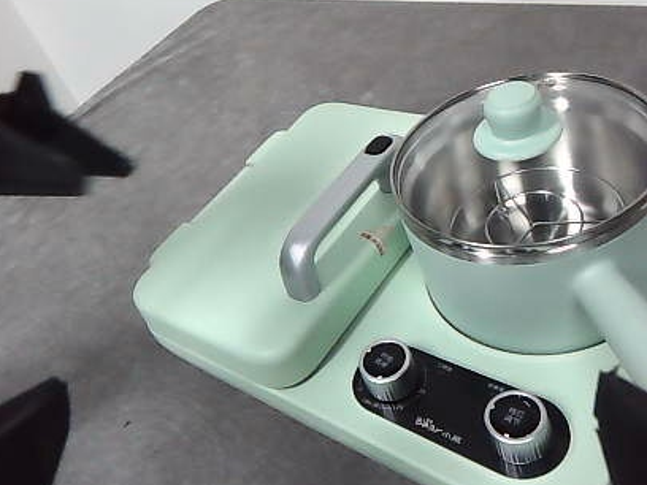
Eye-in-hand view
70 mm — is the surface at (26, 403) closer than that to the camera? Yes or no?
No.

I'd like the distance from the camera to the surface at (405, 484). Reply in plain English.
From the viewpoint of this photo, the surface at (405, 484) is 453 mm away.

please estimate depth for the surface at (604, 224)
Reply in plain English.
In camera coordinates, the surface at (604, 224) has a depth of 361 mm.

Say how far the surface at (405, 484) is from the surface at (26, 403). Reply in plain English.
Taking depth into account, the surface at (405, 484) and the surface at (26, 403) are 378 mm apart.

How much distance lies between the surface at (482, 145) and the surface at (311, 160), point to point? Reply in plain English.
The vector from the surface at (482, 145) to the surface at (311, 160) has a length of 203 mm.

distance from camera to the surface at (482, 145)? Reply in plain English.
The distance between the lens and the surface at (482, 145) is 401 mm.

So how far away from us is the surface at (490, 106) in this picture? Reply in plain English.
The distance between the lens and the surface at (490, 106) is 388 mm.

